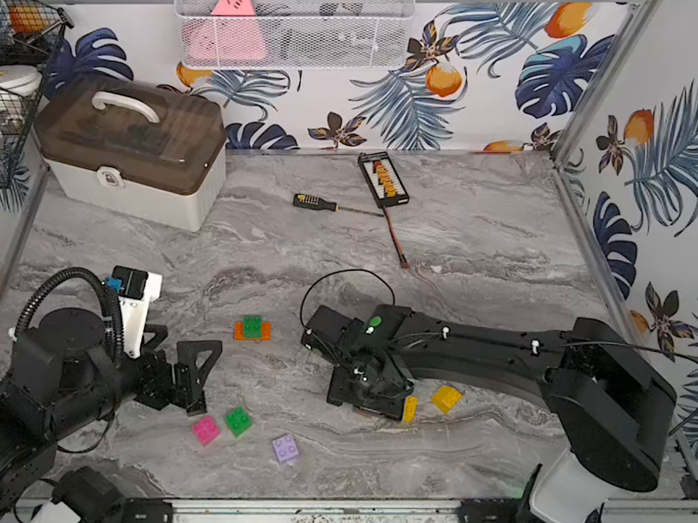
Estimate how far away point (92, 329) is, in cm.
49.0
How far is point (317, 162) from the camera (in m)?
1.221
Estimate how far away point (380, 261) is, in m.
1.056
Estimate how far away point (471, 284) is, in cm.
102.2
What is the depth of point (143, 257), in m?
1.060
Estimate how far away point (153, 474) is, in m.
0.814
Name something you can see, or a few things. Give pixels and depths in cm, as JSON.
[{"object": "green lego with number", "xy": [239, 421], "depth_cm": 84.6}, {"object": "pink lego brick", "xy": [206, 429], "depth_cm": 83.5}, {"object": "black yellow screwdriver", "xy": [299, 198], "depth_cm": 111.9}, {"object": "black board yellow connectors", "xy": [379, 171], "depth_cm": 118.1}, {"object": "red black cable", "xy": [403, 260], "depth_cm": 105.0}, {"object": "white box brown lid", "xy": [151, 151], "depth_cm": 94.2}]
